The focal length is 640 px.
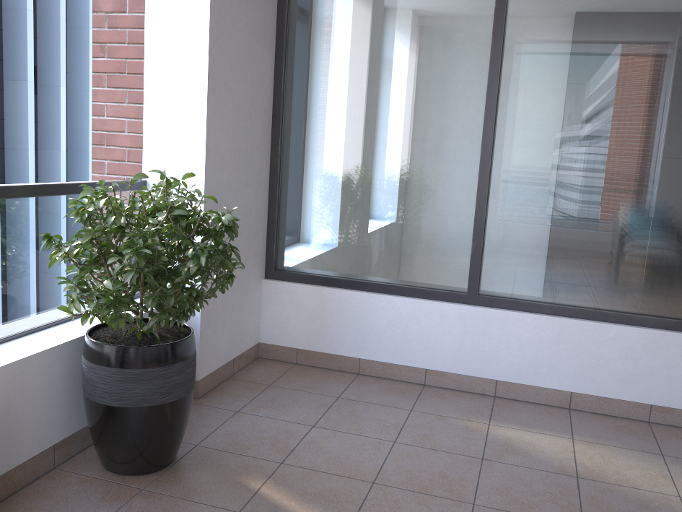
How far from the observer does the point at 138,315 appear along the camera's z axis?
99.0 inches

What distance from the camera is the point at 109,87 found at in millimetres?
3216

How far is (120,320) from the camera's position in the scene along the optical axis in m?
2.36

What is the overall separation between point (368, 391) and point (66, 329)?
64.6 inches

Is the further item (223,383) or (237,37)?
(223,383)

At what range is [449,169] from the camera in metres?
3.57

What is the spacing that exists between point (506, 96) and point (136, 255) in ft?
7.18

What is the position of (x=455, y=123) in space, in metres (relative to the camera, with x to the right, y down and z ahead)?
(0.63, -0.73, 3.53)

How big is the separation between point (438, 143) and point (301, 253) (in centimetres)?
105

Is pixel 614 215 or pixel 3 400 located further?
pixel 614 215

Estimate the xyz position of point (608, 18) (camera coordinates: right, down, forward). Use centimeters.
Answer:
(136, -121, 324)

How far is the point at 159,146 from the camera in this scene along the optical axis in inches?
125

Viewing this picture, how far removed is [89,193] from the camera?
2.30 metres

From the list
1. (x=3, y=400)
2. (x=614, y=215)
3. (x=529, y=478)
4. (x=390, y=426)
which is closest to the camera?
(x=3, y=400)

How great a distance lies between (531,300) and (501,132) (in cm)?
94

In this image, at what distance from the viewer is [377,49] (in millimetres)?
3600

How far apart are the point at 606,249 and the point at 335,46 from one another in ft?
6.15

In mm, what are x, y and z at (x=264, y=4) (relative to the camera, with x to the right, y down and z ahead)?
(-425, -1395, 3550)

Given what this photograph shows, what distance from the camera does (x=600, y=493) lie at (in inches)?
103

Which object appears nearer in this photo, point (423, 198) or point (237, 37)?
point (237, 37)

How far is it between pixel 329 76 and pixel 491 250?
1.36m

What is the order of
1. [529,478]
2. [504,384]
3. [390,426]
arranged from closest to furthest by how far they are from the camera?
1. [529,478]
2. [390,426]
3. [504,384]

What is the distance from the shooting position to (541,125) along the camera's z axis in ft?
11.2
